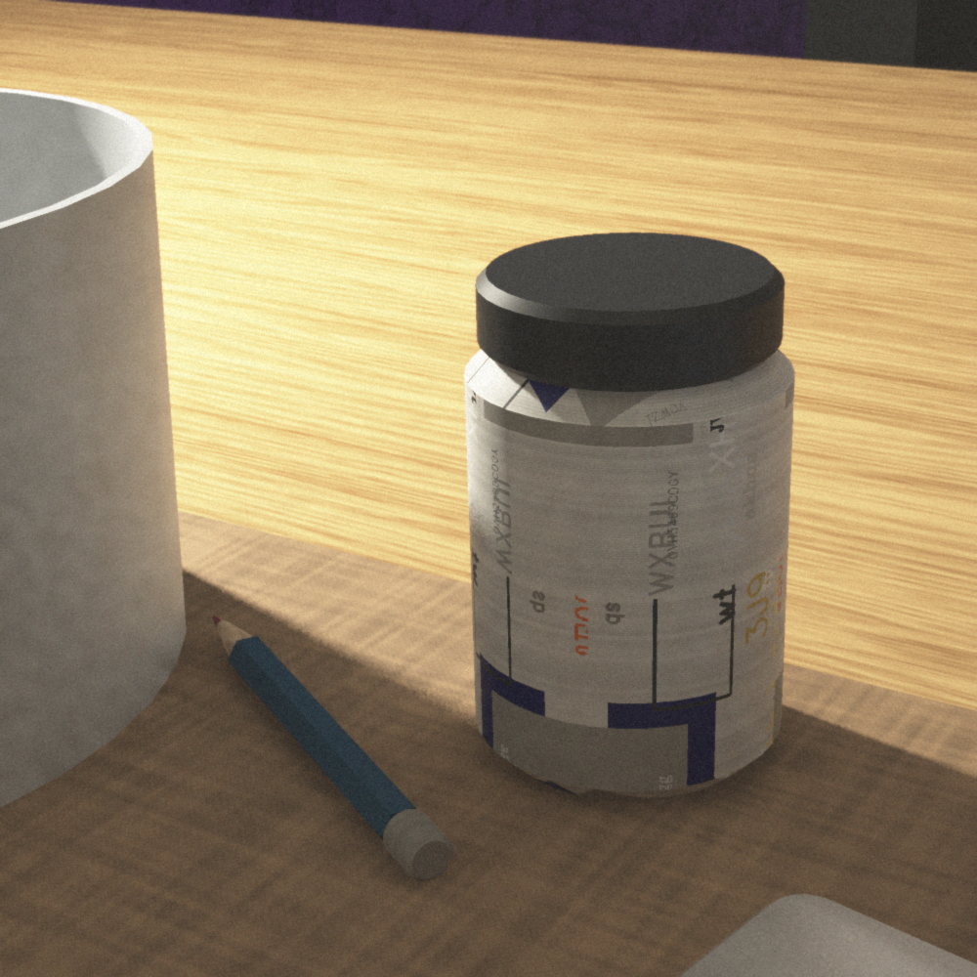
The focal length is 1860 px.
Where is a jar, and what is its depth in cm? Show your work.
Location: (629, 510)
Endpoints: (629, 233), (629, 800)
Size in pixels = 800 - 233 = 567 px
Real size ≈ 11.2 cm
Distance from the camera = focal length · real size / size in pixels = 1860 · 11.2 / 567 = 36.7 cm
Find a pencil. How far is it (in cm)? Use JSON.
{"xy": [339, 757], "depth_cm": 36.6}
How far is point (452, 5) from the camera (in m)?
2.93
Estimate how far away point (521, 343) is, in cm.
33.5
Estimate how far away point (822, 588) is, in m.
0.45
